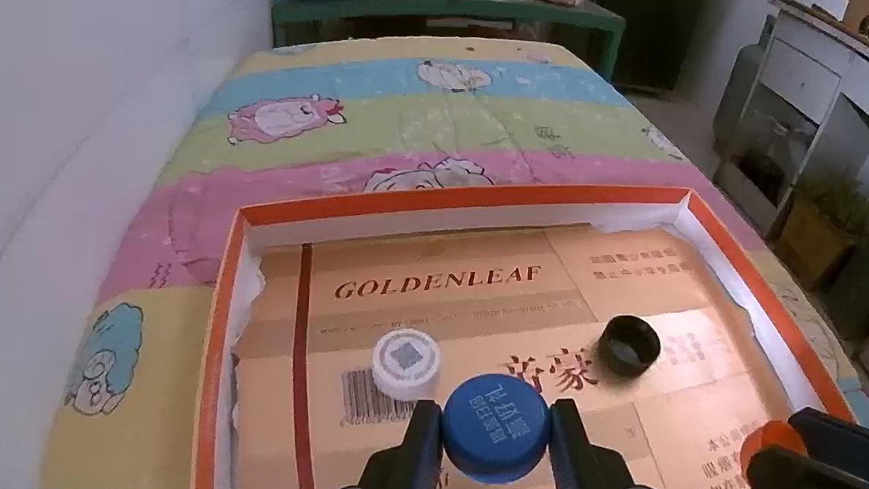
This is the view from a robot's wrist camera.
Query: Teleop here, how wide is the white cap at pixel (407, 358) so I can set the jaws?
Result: I'd put it at 2.8 cm.
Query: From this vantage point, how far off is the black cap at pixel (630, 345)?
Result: It's 21.9 cm away.
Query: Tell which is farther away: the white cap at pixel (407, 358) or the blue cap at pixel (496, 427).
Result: The white cap is farther.
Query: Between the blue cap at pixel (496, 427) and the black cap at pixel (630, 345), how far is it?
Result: Close to 12.6 cm.
